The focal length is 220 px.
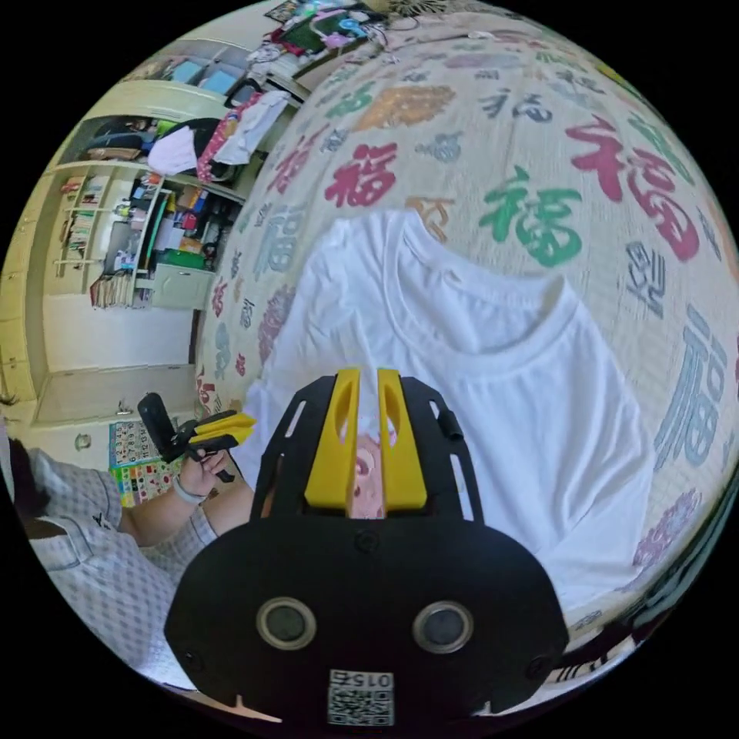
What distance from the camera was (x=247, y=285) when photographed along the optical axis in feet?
1.395

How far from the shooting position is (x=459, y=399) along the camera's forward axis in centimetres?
19.5

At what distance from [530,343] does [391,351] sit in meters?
0.139

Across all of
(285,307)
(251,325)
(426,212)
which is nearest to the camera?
(426,212)

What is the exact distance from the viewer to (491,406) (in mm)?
178

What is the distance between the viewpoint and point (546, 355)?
14.7cm

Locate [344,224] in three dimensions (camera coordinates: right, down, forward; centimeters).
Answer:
(-3.8, -21.5, 26.3)

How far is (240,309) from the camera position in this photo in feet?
1.465

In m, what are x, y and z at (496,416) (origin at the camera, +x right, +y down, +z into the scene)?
(0.114, 0.037, 0.175)

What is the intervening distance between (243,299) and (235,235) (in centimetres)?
26.9

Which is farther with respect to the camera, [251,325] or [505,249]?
[251,325]

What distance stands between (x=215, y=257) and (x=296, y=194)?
2.347 metres

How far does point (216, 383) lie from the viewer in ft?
1.836

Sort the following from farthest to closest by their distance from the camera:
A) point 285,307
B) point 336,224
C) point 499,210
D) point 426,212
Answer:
1. point 285,307
2. point 336,224
3. point 426,212
4. point 499,210

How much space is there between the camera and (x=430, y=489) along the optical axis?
61 mm

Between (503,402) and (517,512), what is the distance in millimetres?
116

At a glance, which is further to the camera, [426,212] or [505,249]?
[426,212]

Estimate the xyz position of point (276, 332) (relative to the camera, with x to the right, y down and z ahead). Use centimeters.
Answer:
(-16.6, -7.8, 35.6)

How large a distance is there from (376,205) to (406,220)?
2.34 inches

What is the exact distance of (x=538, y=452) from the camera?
0.153m

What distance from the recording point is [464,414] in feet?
0.632

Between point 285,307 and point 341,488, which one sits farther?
point 285,307

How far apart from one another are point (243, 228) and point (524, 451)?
75.2 centimetres
